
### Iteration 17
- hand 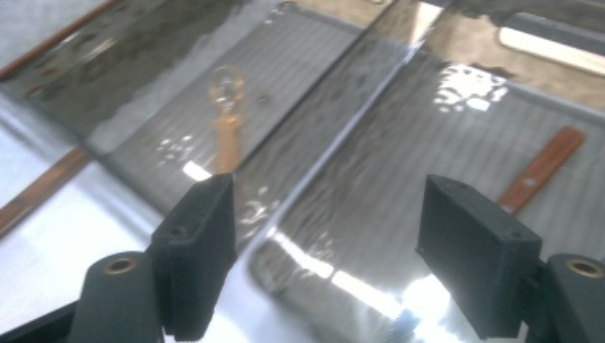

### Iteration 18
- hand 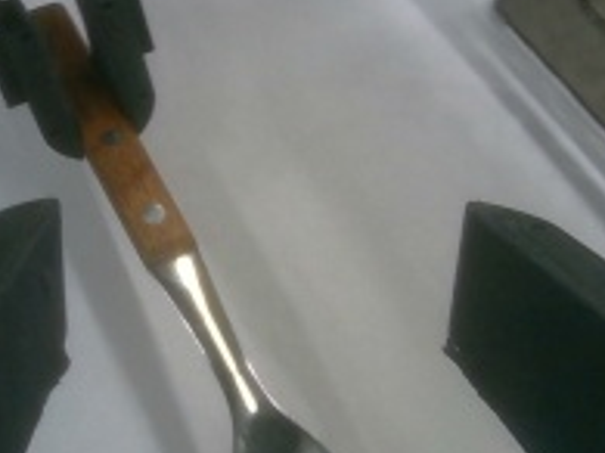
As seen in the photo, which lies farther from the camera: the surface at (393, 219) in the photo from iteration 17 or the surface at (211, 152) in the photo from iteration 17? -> The surface at (211, 152) in the photo from iteration 17
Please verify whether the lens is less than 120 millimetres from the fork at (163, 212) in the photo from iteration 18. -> No
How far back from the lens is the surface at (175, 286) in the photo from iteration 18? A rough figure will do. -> Approximately 157 millimetres
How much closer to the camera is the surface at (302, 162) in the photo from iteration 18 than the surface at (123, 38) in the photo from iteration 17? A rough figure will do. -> 48 millimetres
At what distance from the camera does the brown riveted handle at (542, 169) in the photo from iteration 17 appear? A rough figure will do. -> Approximately 234 millimetres
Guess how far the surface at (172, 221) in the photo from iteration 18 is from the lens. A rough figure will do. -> Approximately 159 millimetres
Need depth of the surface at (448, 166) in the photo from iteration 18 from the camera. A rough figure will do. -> Approximately 235 millimetres
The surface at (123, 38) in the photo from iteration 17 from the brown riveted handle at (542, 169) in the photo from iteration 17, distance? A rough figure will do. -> Approximately 329 millimetres
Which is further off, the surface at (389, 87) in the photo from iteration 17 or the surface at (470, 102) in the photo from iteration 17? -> The surface at (470, 102) in the photo from iteration 17
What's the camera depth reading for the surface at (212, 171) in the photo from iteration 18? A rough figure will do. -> Approximately 224 millimetres
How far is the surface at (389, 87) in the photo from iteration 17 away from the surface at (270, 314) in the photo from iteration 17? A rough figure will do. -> Approximately 156 millimetres
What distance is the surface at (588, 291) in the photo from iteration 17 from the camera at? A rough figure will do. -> Approximately 57 millimetres
